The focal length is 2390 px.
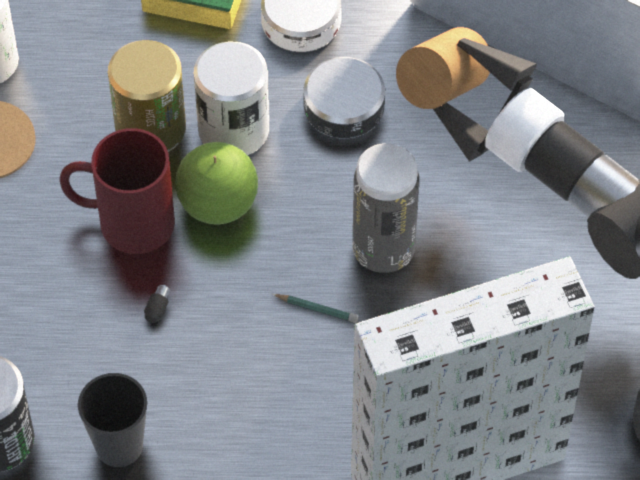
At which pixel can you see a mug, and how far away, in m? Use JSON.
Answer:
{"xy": [128, 210], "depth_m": 2.342}

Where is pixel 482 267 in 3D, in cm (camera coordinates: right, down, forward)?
(16.4, 2.8, 240.4)

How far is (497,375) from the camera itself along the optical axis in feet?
6.842

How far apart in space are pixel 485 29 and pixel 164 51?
0.352 metres

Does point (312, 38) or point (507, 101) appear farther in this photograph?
point (312, 38)

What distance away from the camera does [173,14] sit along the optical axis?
100.79 inches

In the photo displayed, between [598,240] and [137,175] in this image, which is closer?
[598,240]

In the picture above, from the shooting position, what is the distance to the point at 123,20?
8.418 feet

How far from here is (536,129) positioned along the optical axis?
223.8 centimetres

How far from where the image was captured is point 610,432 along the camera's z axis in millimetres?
2307

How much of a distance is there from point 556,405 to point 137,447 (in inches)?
15.80

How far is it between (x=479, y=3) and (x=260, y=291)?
15.19 inches

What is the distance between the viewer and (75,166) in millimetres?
2351

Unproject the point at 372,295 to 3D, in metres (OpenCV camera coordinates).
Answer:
(0.053, 0.056, 2.387)

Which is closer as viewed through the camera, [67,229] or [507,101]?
[507,101]

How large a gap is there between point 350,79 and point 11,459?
0.541 m

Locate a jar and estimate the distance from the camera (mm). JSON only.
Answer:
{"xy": [385, 208], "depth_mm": 2291}

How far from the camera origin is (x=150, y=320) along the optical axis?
236.3 centimetres

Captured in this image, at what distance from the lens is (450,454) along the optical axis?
86.18 inches
